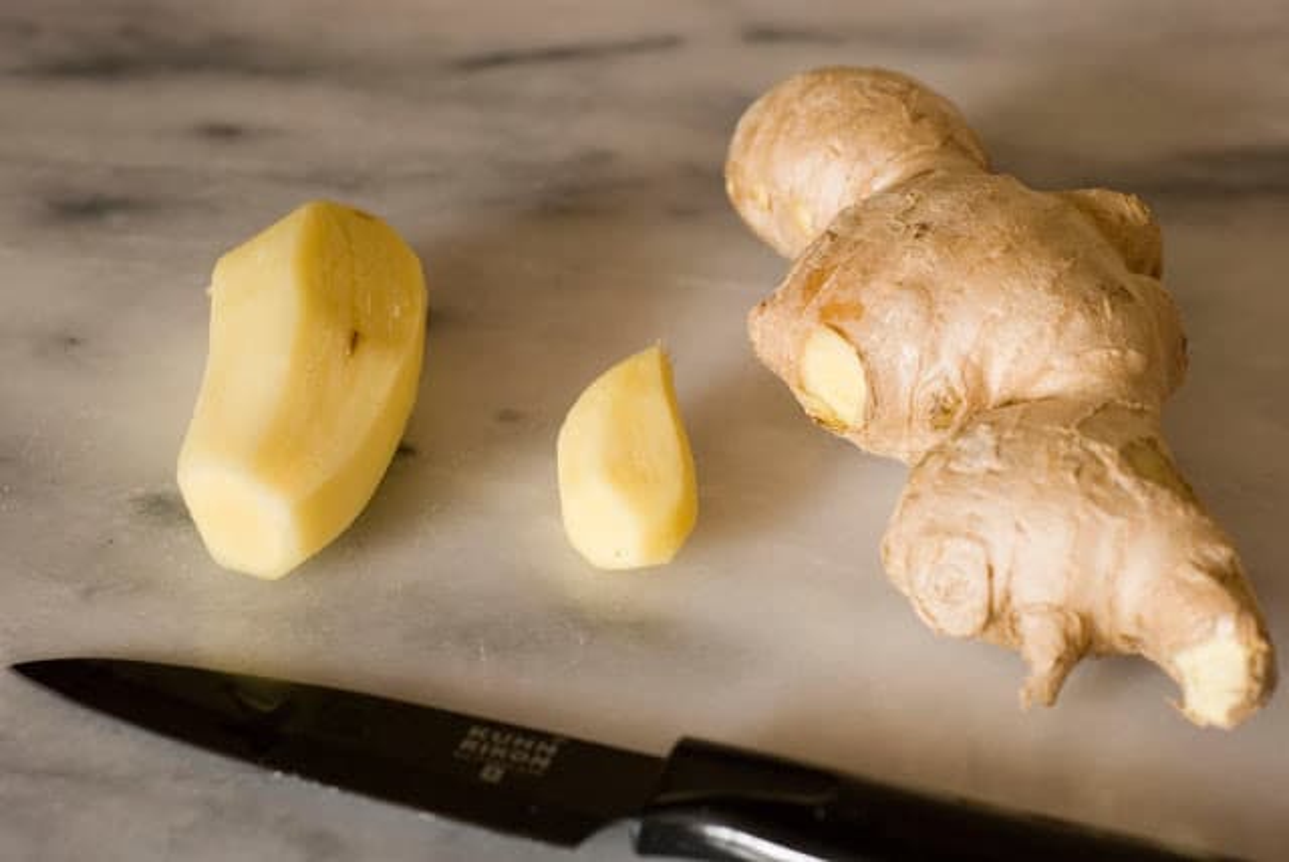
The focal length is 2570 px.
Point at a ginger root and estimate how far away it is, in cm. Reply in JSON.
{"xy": [993, 383], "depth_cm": 40.5}
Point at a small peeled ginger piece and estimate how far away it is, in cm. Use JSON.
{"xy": [301, 387], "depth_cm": 40.8}
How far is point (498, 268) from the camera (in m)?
0.484
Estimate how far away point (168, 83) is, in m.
0.541
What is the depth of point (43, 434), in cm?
44.2
